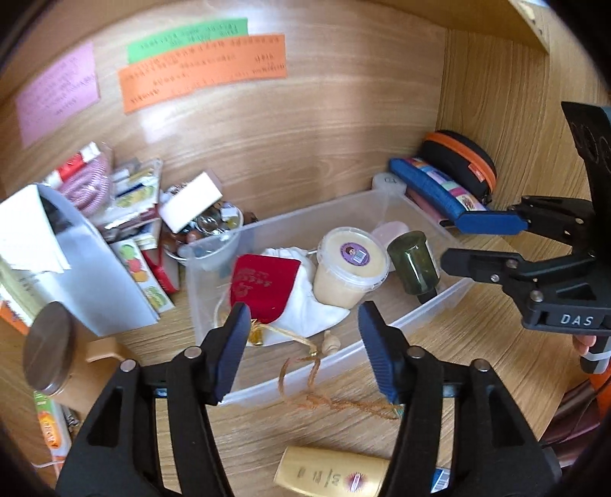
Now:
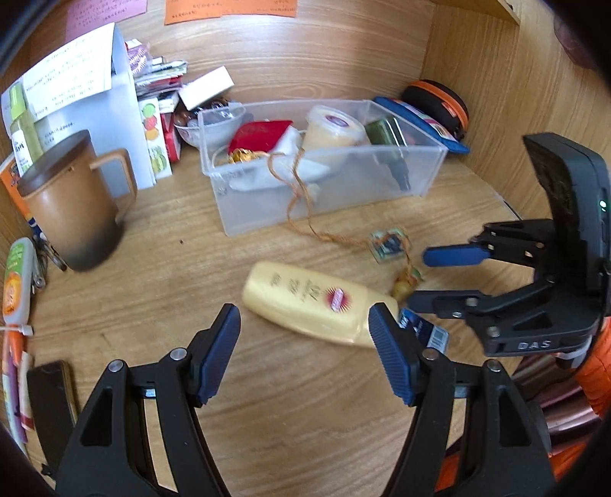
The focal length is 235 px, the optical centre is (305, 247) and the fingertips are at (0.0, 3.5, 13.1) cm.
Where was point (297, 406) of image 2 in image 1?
out of view
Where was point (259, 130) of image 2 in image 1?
[262, 283]
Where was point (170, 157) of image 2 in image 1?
[168, 291]
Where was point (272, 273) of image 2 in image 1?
[298, 467]
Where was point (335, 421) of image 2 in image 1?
out of view
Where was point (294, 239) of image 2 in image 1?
[316, 408]
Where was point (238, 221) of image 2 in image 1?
[257, 387]
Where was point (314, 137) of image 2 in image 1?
[329, 288]
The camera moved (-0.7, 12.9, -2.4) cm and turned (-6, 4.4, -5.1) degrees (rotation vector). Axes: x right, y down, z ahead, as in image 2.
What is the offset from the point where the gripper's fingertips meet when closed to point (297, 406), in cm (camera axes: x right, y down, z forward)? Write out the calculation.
In image 1: out of view, so can't triangulate
Depth by eye ≈ 12.1 cm
Right of the camera ≈ -0.5 cm
Down from the camera ≈ 9.9 cm
Offset = (right, down, depth) - fingertips = (-0.5, 9.9, 12.1) - (0.0, 3.5, 13.1) = (-0.5, 6.4, -1.0) cm
Between the fingers? no
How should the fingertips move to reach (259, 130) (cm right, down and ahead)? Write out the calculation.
In image 1: (262, 283)
Lens distortion: too large to triangulate
Depth by eye ≈ 22.4 cm
Right of the camera ≈ -4.8 cm
Down from the camera ≈ -12.3 cm
Offset = (right, down, depth) - fingertips = (-4.8, -12.3, 22.4) - (0.0, 3.5, 13.1) = (-4.8, -15.8, 9.3) cm
Between the fingers? no
